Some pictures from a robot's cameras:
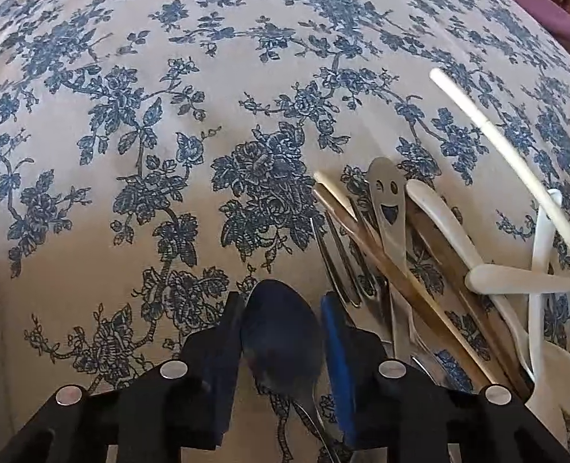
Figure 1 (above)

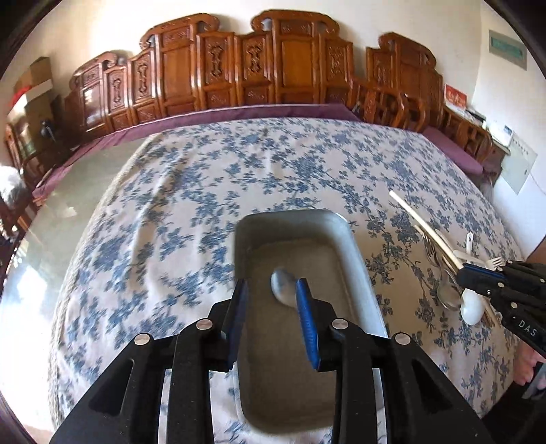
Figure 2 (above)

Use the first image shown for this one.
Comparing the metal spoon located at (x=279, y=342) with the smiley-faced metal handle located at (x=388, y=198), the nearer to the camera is the metal spoon.
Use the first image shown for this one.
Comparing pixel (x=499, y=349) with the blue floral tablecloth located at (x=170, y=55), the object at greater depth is the blue floral tablecloth located at (x=170, y=55).
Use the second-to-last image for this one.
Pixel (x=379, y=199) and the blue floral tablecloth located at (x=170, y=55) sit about 15.5 cm from each other.
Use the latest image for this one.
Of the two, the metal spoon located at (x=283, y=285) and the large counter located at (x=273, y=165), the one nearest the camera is the metal spoon.
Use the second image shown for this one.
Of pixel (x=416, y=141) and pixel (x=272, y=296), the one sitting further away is pixel (x=416, y=141).
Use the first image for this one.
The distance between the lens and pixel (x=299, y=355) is 11.8 cm.
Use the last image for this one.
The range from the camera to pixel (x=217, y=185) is 34.4 cm.
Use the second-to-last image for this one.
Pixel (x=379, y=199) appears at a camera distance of 15.7 cm.
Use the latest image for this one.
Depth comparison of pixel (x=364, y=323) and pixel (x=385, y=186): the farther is pixel (x=385, y=186).
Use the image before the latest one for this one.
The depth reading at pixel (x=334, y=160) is 16.8 cm.
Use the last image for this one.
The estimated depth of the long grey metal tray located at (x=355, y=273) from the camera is 20.4 cm.
